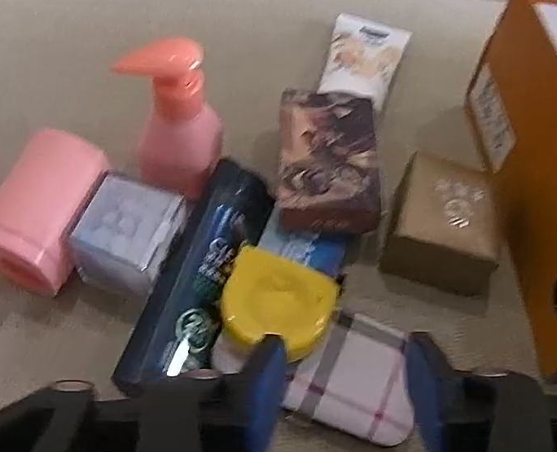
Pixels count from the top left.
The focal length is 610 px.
Where in the image do you see a checked case, and how far from the camera (in cm)?
column 352, row 389, 26.2 cm
Point to a yellow lid, then give the depth in cm.
column 274, row 304, 26.7 cm
From pixel column 302, row 290, how far is pixel column 367, row 11?
about 27.6 cm
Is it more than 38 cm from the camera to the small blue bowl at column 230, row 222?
The camera can't see the small blue bowl from here.
